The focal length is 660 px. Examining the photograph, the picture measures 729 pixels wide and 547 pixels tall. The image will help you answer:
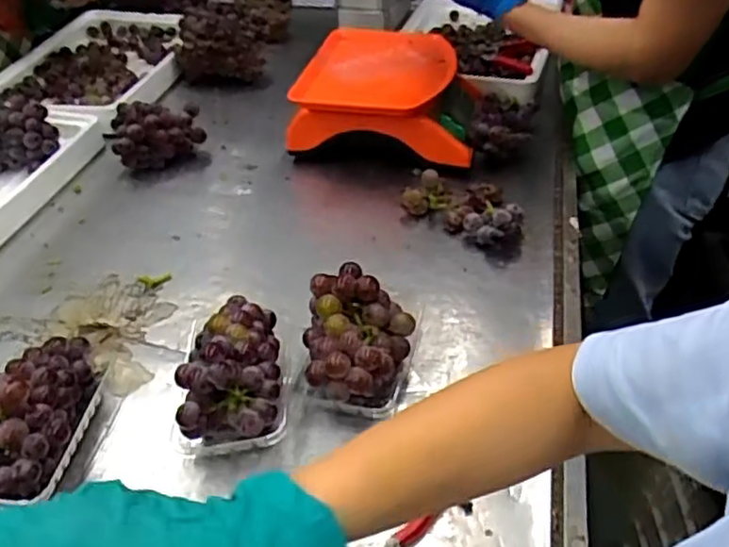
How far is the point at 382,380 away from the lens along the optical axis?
68.2cm

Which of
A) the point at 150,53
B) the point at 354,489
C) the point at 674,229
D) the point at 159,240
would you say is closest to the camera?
the point at 354,489

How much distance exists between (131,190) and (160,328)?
388 millimetres

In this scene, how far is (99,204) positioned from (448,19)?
40.64 inches

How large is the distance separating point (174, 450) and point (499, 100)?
0.874 metres

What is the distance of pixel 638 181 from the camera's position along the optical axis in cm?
106.4

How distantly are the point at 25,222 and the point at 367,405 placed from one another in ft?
2.269

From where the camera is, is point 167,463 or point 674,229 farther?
point 674,229

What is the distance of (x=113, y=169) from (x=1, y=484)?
682 millimetres

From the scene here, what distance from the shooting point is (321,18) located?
192.2 cm

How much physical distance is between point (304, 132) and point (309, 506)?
0.920 metres

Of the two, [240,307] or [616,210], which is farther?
[616,210]

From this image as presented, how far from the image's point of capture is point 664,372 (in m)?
0.298

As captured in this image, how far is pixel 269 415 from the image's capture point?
654 mm

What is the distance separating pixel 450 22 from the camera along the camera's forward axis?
5.501ft

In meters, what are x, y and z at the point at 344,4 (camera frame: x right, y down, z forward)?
(-0.050, -0.676, 1.668)

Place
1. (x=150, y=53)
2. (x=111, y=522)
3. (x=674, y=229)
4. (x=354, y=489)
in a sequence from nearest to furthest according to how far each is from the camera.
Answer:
1. (x=111, y=522)
2. (x=354, y=489)
3. (x=674, y=229)
4. (x=150, y=53)

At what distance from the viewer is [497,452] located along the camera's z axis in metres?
0.328

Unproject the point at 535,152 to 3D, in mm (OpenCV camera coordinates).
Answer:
(288, -204, 1120)

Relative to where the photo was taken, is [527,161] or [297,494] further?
[527,161]

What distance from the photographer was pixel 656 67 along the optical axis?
94.7 cm

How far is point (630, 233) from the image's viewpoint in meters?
1.091

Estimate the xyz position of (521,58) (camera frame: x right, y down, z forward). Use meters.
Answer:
(0.333, -0.456, 1.412)
